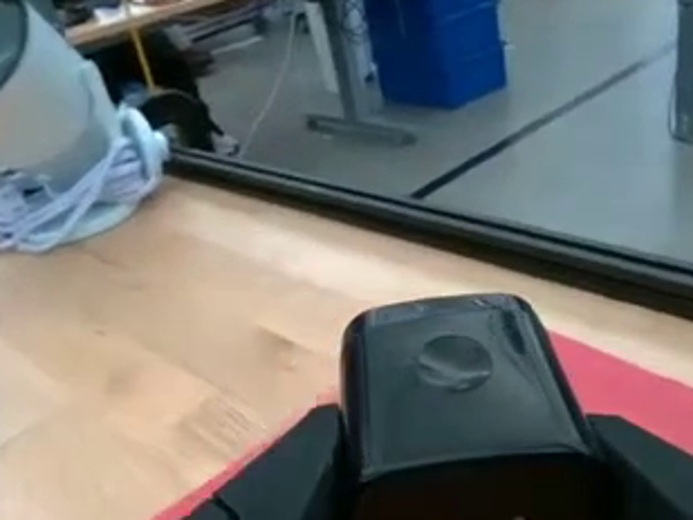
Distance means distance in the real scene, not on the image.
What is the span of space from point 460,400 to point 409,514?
16mm

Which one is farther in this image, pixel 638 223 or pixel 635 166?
pixel 635 166

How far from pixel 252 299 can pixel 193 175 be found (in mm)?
234

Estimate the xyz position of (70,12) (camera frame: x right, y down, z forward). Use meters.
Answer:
(-0.799, -0.719, 2.211)

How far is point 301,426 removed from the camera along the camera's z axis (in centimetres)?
9.6

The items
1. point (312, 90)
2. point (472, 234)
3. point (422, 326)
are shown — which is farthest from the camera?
point (312, 90)

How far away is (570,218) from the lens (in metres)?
2.181

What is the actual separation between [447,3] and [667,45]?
1216mm

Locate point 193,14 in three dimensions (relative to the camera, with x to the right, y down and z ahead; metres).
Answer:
(-0.469, -0.760, 2.341)

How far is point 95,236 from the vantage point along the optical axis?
0.568m

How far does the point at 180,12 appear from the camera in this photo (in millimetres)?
2293

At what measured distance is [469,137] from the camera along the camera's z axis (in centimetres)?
292.2

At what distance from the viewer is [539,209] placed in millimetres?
2266

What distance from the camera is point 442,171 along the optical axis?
267.6 centimetres

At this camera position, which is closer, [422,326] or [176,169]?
[422,326]

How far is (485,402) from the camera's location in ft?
0.297

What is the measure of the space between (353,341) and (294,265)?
356 millimetres

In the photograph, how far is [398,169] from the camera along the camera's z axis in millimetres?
2787

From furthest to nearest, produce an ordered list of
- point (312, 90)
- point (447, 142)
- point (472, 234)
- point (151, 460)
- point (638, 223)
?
point (312, 90), point (447, 142), point (638, 223), point (472, 234), point (151, 460)

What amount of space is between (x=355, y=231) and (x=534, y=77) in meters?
3.198

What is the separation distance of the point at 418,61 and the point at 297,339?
300.0cm

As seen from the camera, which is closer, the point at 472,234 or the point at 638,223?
the point at 472,234

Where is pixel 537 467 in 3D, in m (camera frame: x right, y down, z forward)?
(0.022, 0.024, 0.081)
